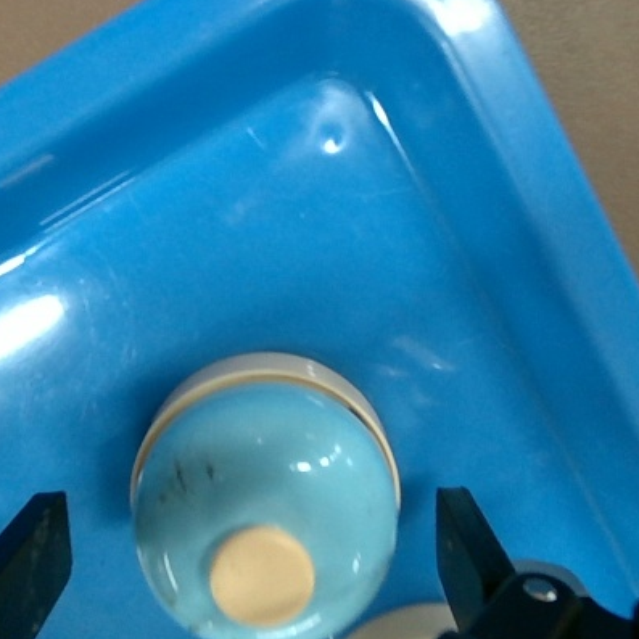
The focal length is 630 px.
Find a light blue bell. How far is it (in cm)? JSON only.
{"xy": [266, 498], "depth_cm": 12.5}
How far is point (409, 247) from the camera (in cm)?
14.9
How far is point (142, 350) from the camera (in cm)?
15.2
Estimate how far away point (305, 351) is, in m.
0.153
